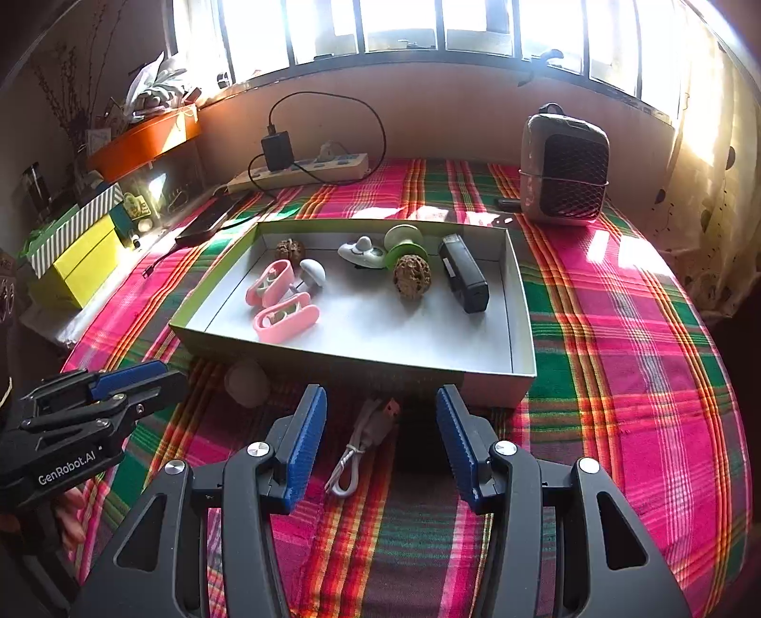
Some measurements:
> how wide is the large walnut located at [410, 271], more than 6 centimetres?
no
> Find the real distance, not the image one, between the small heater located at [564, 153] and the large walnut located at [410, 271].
Close to 22.4 centimetres.
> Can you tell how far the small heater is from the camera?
I'd say 22.5 centimetres.
